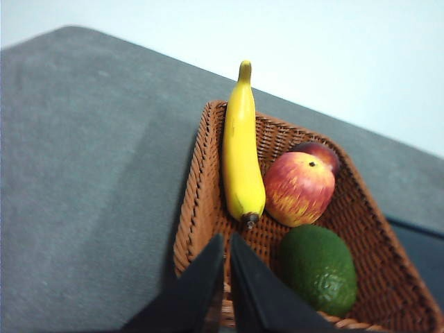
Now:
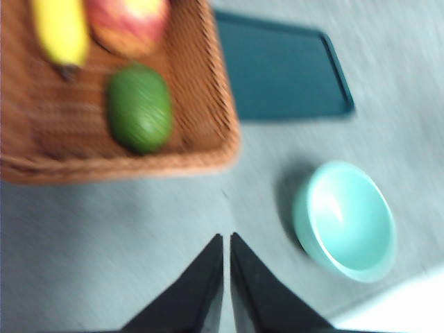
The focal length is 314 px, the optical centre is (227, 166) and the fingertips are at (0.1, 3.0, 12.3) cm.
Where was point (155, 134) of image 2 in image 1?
[343, 298]
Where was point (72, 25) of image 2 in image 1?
[259, 186]
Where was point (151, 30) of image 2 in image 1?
[323, 198]
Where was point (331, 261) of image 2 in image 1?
out of view
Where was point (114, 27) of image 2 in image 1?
[292, 193]
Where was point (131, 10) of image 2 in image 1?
[309, 179]
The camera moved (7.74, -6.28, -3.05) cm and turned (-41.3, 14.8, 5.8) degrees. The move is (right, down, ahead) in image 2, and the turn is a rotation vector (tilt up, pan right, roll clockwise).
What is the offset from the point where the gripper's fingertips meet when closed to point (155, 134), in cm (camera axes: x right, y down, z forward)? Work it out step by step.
In image 1: (343, 298)
Lens distortion: small
Corrected for the turn = (343, 298) rotated by (41.3, -14.8, -5.8) degrees = (253, 52)
Parallax in x = 253 - 155 = 98 px
Pixels from centre = 253 - 227 = 26 px
Depth = (focal length × move right - pixels from centre × move ahead) / parallax = (314 × 7.74 - 26 × (-3.05)) / 98 = (2430.36 - (-79.3)) / 98 = 2509.66 / 98 = 25.6 cm
Right of the camera = (x - centre x) × depth / focal length = (155 - 227) × 25.6 / 314 = -5.9 cm
Down from the camera = (y - centre y) × depth / focal length = (134 - 166) × 25.6 / 314 = -2.6 cm
From the fingertips = (right, down, depth) - fingertips = (-5.9, -2.6, 25.6) - (0.1, 3.0, 12.3) = (-6.0, -5.6, 13.3) cm
Is that point where the fingertips would close? no
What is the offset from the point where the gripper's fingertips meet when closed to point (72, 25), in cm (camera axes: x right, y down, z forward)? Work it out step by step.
In image 1: (259, 186)
Lens distortion: small
Corrected for the turn = (259, 186) rotated by (41.3, -14.8, -5.8) degrees = (159, -78)
Parallax in y = -78 - 25 = -103 px
Pixels from centre = -78 - 166 = -244 px
Depth = (focal length × move down - pixels from centre × move ahead) / parallax = (314 × (-6.28) - (-244) × (-3.05)) / (-103) = (-1971.92 - 744.2) / (-103) = -2716.12 / (-103) = 26.4 cm
Right of the camera = (x - centre x) × depth / focal length = (72 - 227) × 26.4 / 314 = -13.0 cm
Down from the camera = (y - centre y) × depth / focal length = (25 - 166) × 26.4 / 314 = -11.9 cm
From the fingertips = (right, down, depth) - fingertips = (-13.0, -11.9, 26.4) - (0.1, 3.0, 12.3) = (-13.1, -14.9, 14.1) cm
Is that point where the fingertips would close? no
